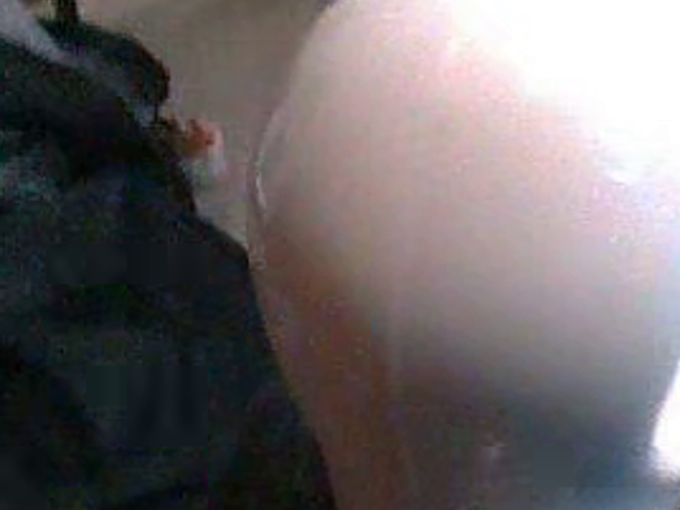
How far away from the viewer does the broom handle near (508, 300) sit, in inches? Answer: 2
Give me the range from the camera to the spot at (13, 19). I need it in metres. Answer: 0.91
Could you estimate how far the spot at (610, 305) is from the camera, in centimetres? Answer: 5
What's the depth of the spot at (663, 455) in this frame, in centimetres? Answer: 6
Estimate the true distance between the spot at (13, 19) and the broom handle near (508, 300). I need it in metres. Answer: 0.93
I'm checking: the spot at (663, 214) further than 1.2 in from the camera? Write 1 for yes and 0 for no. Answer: 1
